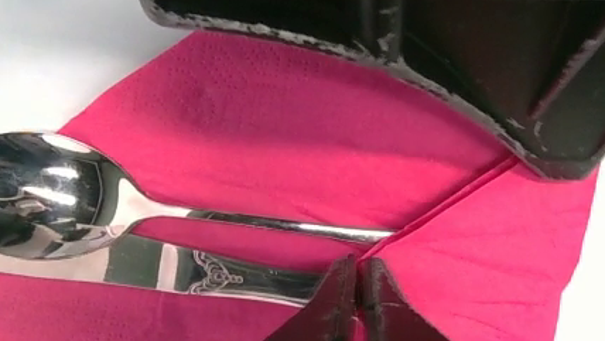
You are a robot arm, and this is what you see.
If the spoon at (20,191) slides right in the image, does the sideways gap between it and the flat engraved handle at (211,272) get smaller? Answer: yes
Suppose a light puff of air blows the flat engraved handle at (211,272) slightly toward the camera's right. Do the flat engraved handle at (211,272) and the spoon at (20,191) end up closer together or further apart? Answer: further apart
